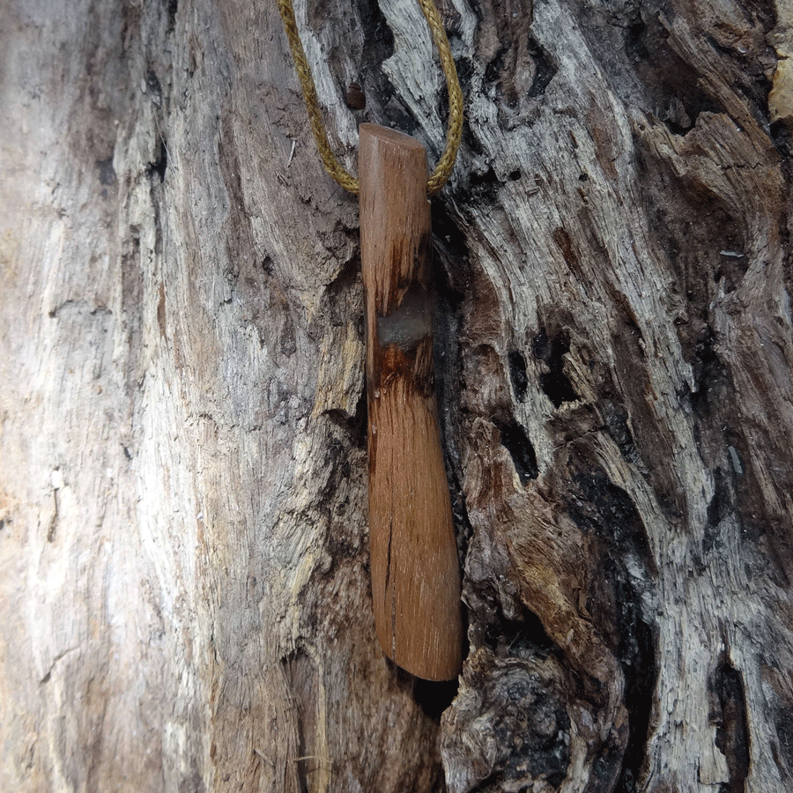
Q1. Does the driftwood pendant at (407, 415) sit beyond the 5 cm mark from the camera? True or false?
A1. true

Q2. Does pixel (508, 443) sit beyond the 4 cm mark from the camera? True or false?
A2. true

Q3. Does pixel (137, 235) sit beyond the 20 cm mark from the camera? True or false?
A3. false

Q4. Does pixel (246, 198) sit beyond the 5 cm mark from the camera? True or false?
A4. true

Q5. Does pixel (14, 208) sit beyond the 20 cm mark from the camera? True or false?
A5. false

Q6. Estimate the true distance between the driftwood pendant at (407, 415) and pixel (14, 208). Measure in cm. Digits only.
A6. 5.7

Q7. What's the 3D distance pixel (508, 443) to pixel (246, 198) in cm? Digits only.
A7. 4.5

